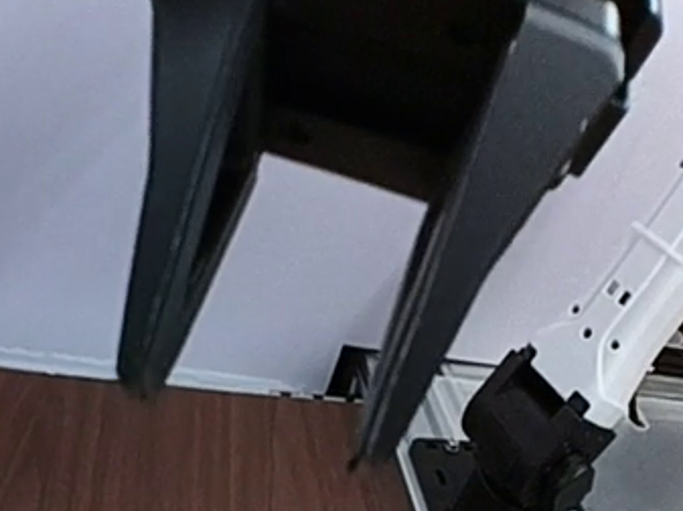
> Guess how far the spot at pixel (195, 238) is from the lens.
It's about 4.0 inches away.
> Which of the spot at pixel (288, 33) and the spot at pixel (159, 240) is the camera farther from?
The spot at pixel (288, 33) is farther.
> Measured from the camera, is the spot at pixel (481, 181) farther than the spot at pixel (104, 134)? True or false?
False.
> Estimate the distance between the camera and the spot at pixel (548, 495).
Looks like 14.9 inches.
